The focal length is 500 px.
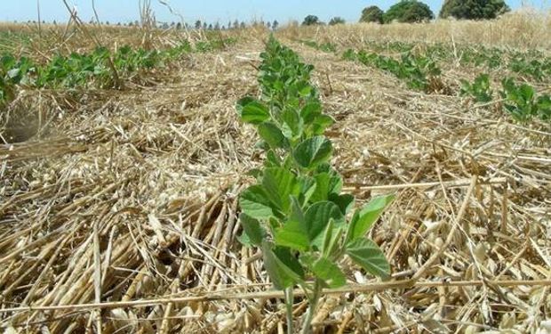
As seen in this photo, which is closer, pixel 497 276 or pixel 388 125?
pixel 497 276

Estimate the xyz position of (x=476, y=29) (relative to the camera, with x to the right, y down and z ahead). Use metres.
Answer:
(6.55, -4.46, 16.44)

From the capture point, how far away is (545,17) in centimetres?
1373

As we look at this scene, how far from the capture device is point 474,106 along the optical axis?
3.09 m

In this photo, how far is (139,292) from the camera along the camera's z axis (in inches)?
48.4

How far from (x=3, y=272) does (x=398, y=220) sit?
1.04 metres

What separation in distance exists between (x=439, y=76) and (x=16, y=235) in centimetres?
395

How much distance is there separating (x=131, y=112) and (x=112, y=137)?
2.17 ft

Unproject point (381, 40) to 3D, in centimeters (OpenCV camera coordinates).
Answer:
(339, -403, 1611)

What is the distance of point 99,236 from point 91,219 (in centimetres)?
12

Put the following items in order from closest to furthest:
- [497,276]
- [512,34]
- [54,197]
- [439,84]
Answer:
1. [497,276]
2. [54,197]
3. [439,84]
4. [512,34]

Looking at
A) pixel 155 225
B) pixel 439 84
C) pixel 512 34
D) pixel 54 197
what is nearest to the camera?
pixel 155 225

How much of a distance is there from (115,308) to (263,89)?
1744mm

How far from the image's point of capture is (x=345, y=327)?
1.06 meters

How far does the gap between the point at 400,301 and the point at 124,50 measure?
388 cm

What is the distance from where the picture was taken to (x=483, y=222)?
4.46 feet

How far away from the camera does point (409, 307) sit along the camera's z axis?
1.12 m

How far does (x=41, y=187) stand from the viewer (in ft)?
5.89

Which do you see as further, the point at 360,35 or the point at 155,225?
the point at 360,35

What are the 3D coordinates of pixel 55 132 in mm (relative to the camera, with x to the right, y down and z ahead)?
(-1092, -172, 2506)

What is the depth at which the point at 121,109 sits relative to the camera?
299 centimetres

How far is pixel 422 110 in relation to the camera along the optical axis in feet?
9.77

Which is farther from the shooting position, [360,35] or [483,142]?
[360,35]
